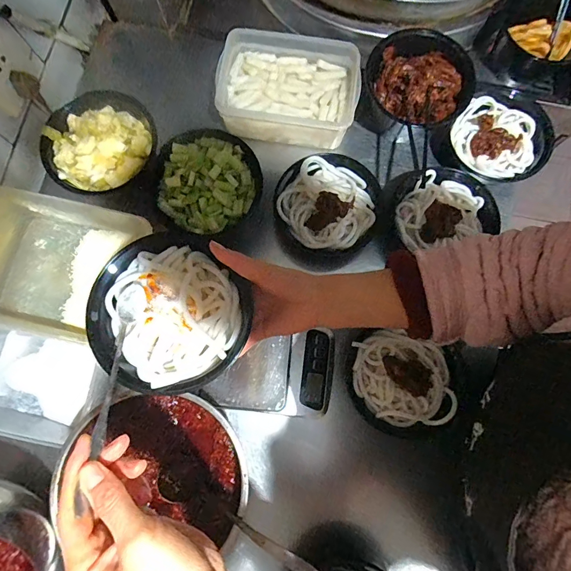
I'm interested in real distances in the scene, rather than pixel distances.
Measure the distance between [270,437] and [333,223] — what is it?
34.7 cm

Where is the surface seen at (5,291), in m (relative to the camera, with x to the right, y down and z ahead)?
(-0.460, 0.010, 0.591)

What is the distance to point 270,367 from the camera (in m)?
0.534

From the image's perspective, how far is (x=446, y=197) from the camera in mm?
599

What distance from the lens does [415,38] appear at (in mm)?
585

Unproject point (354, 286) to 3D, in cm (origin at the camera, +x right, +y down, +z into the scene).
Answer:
(7.6, 0.1, 39.5)

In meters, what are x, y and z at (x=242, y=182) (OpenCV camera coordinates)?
(-0.065, -0.155, 0.539)

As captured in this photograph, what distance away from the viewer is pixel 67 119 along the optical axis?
55.7 centimetres

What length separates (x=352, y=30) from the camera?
0.703 metres

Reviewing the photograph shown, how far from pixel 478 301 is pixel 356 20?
24.77 inches

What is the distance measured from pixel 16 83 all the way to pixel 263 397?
59.2 cm

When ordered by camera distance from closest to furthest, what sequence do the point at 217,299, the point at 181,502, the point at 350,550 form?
the point at 217,299, the point at 181,502, the point at 350,550

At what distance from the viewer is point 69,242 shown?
603 millimetres

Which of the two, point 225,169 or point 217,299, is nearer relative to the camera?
point 217,299

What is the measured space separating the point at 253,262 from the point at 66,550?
265 mm

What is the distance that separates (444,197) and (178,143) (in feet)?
1.422

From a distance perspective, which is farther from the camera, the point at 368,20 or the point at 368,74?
the point at 368,20

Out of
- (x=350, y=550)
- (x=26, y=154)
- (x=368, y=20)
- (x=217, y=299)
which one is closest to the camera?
(x=217, y=299)

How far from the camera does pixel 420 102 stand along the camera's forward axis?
1.873ft

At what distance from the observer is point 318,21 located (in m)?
0.715

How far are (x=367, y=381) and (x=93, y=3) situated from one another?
2.822 ft

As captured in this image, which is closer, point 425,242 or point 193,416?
point 193,416

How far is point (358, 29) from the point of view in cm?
69.8
